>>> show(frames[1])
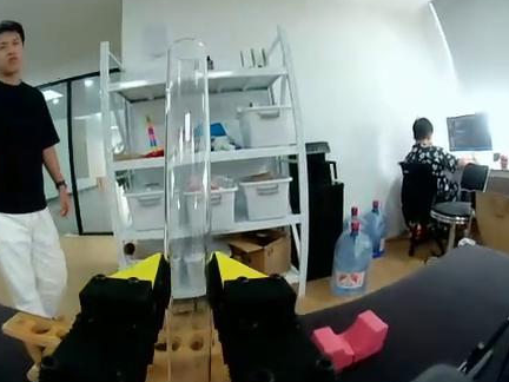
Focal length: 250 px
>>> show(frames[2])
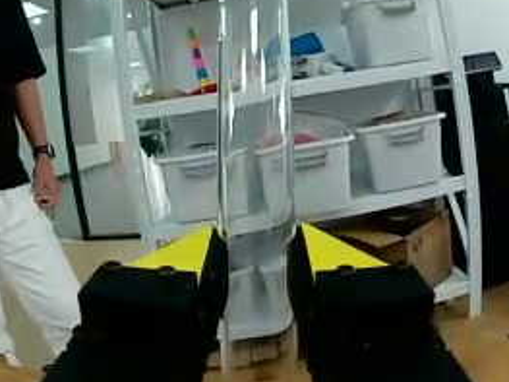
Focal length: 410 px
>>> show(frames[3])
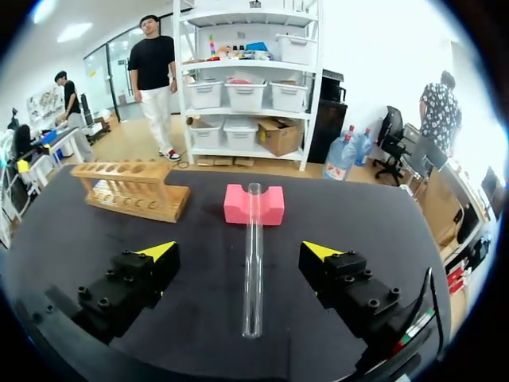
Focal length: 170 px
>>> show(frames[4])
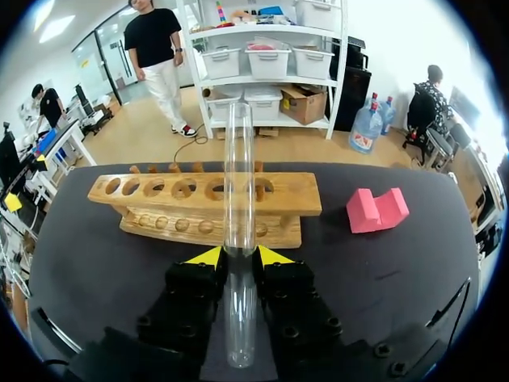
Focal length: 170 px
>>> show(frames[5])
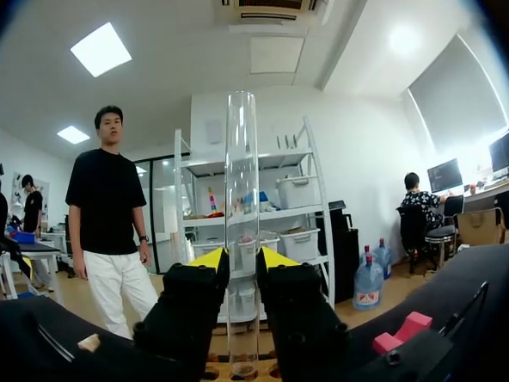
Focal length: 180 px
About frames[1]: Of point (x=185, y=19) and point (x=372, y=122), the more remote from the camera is point (x=372, y=122).
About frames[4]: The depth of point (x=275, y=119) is 4.5 feet.
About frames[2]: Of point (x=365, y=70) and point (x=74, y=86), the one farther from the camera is point (x=74, y=86).
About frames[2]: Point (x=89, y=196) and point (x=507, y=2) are 10.9 feet apart.
